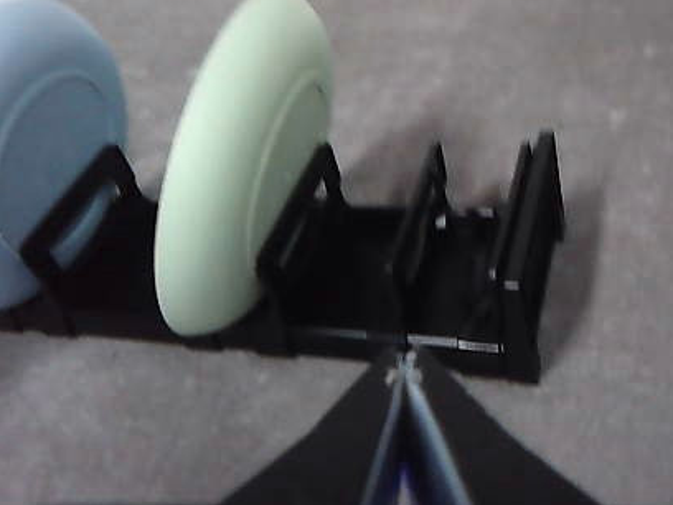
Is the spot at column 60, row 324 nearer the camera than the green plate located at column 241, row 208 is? nope
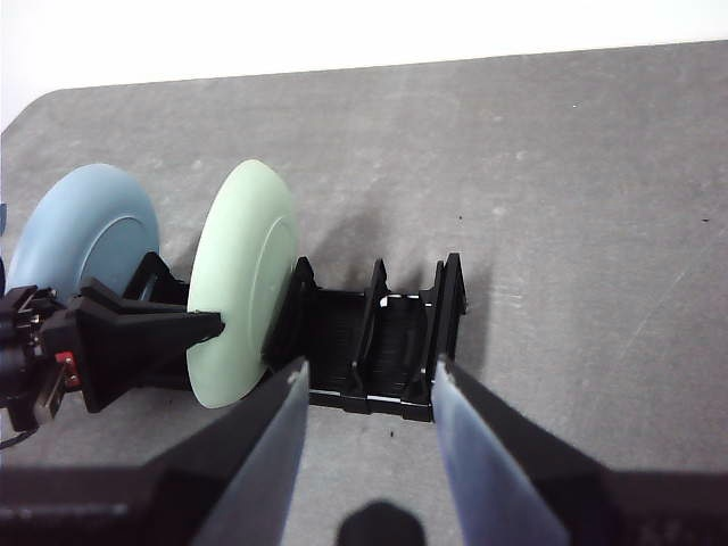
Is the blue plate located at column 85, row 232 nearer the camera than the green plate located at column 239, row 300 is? nope
